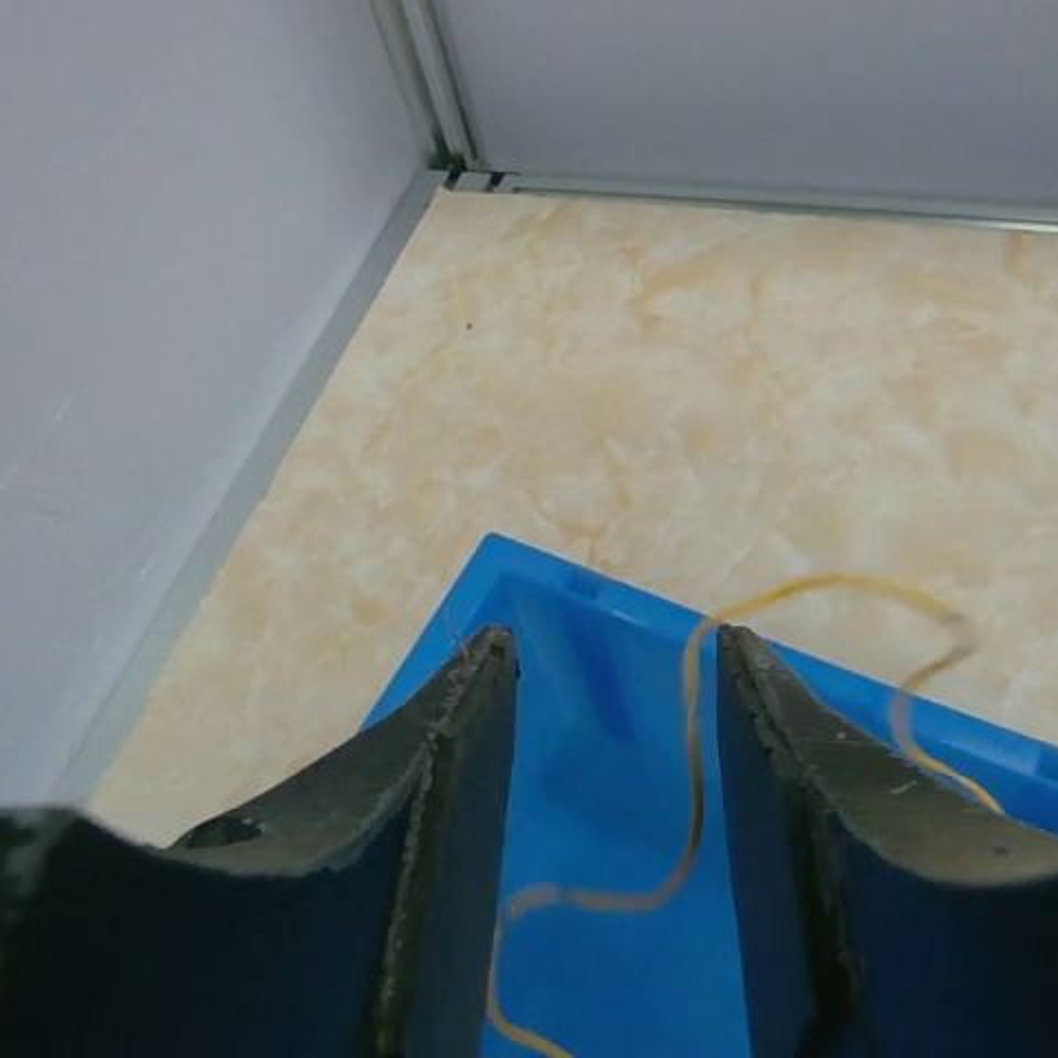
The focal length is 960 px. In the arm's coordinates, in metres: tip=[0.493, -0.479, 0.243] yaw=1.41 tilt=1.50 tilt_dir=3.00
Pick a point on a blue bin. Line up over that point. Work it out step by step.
Blue bin: at (622, 981)
Spot straight below the gripper: (750, 958)
Error right in the picture ≈ -0.044 m
Error up in the picture ≈ -0.006 m
Picture right, in the arm's axes = (cos(yaw), sin(yaw)) = (cos(1.41), sin(1.41)) = (0.160, 0.987)
Picture up, in the arm's axes = (-sin(yaw), cos(yaw)) = (-0.987, 0.160)
Move = error right × picture right + error up × picture up = -0.044 × (0.160, 0.987) + (-0.006) × (-0.987, 0.160) = (-0.001, -0.044) m
Target = tip + move = (0.493, -0.479) + (-0.001, -0.044) = (0.492, -0.523) m
Distance to move = √((-0.001)² + (-0.044)²) = 0.044 m
Lined up before the move (within 0.02 m)? 0.044 ≥ 0.02, so no
